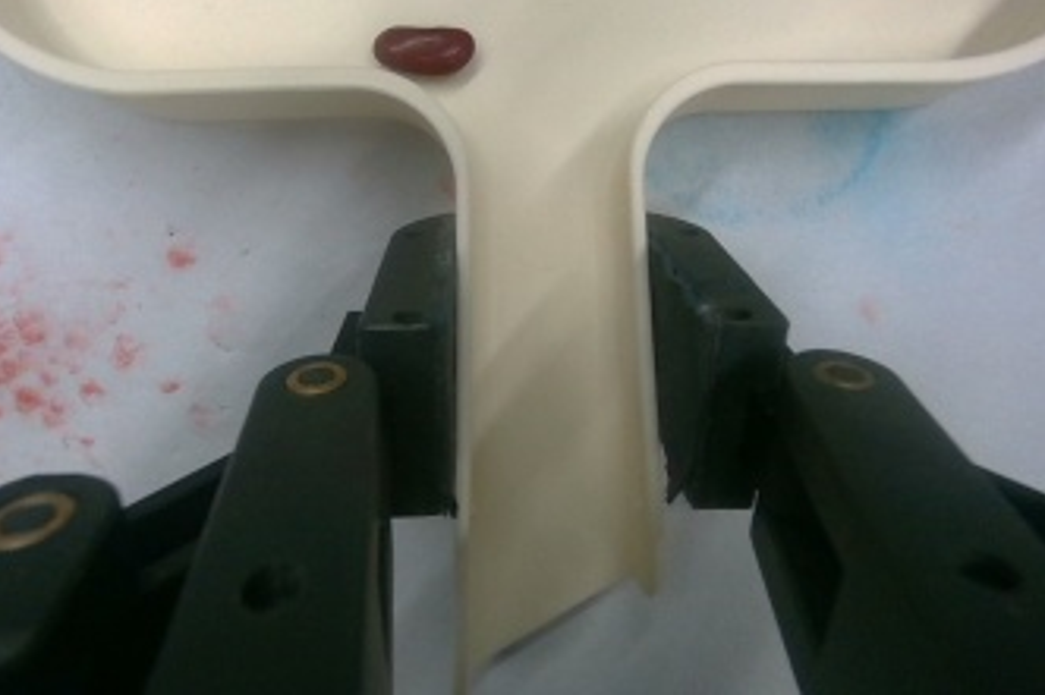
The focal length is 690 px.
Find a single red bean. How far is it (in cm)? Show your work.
Location: (426, 45)
Endpoints: (376, 51), (473, 51)
Apparent span = 473 - 376 = 97 px
Real span ≈ 1.5 cm
Distance from the camera = focal length × real span / apparent span = 690 × 1.5 / 97 = 10.7 cm
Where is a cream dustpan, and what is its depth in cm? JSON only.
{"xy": [552, 33], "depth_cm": 10.7}
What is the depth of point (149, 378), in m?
0.112
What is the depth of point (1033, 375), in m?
0.111
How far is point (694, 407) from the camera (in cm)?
7.7
